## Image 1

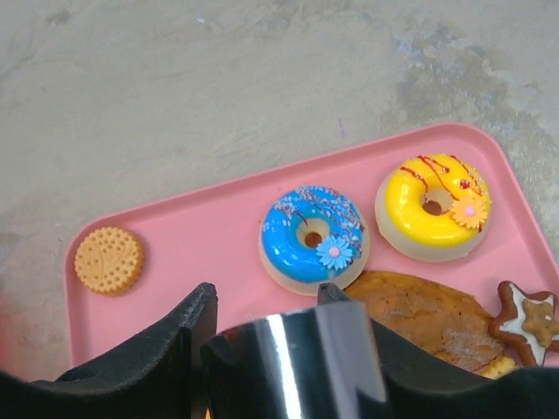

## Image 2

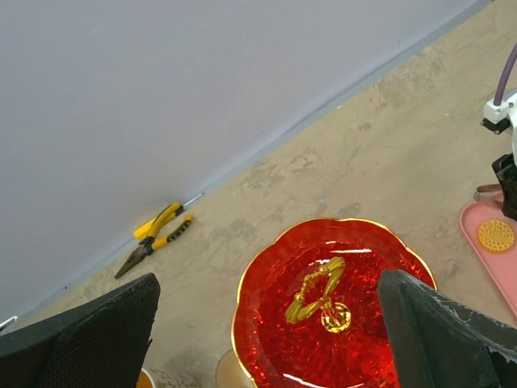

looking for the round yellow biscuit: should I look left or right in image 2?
right

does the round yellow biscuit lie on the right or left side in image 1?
left

